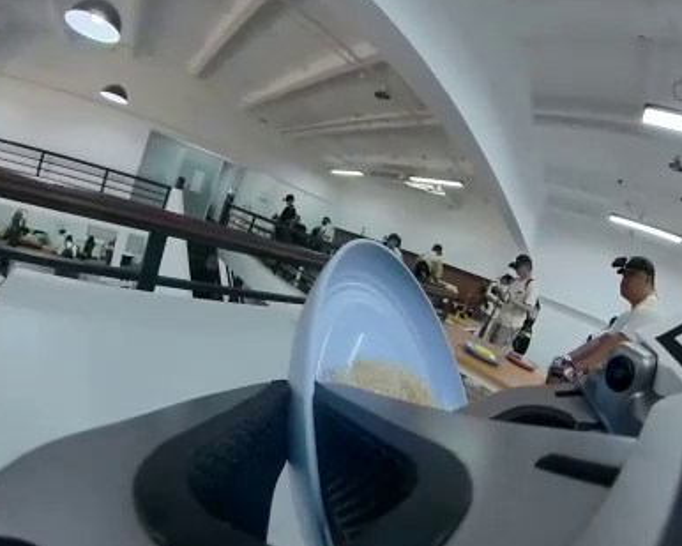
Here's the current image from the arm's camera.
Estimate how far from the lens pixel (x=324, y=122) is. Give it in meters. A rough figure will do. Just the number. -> 5.5
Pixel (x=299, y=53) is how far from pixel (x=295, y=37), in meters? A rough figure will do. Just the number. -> 0.4
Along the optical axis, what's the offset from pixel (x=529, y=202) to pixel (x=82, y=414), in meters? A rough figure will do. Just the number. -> -3.5
